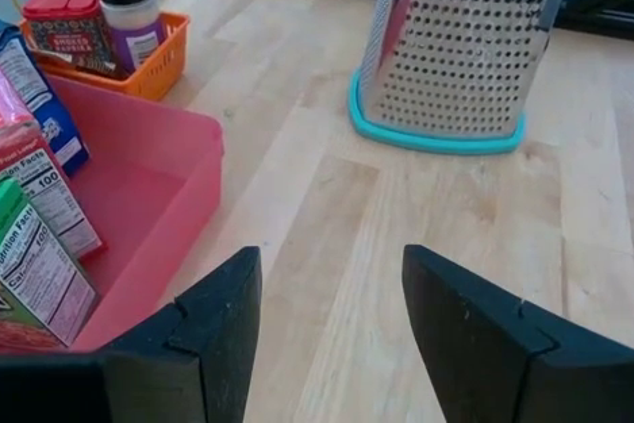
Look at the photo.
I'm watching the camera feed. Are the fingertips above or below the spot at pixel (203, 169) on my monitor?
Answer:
below
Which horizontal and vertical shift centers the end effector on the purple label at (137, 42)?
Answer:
0.142 meters to the left / 0.042 meters up
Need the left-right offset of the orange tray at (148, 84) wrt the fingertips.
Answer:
0.134 meters to the left
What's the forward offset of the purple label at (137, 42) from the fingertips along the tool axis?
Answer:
about 0.298 meters
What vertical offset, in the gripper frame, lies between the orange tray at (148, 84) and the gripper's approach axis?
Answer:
0.007 meters up
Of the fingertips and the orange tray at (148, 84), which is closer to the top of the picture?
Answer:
the orange tray at (148, 84)
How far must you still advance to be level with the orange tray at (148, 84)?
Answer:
about 0.291 meters
